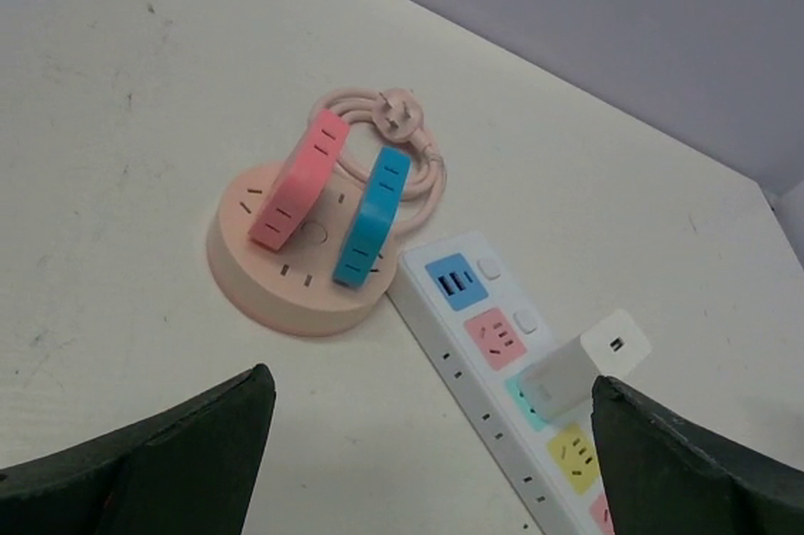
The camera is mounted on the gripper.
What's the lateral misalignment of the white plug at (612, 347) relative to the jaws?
Right: 9.1 centimetres

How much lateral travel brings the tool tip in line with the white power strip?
Right: 1.2 centimetres

